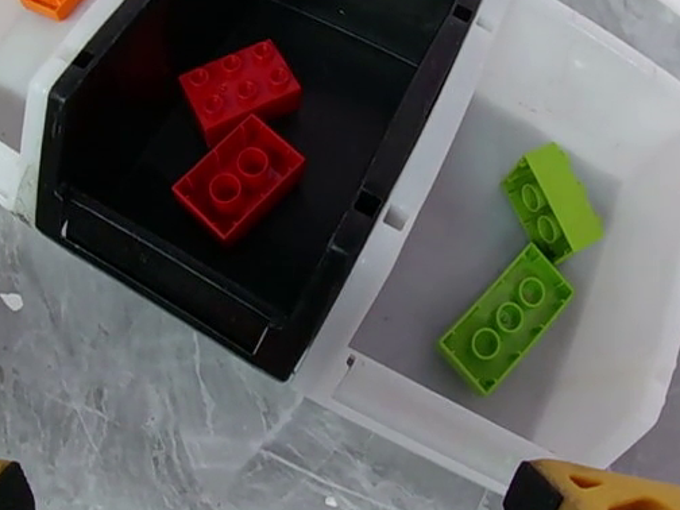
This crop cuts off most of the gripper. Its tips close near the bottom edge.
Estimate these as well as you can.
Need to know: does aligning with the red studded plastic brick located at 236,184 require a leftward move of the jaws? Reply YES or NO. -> YES
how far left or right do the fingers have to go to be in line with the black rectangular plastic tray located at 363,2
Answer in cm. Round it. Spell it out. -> Five centimetres to the right
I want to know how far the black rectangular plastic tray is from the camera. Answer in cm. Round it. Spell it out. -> Twenty-six centimetres
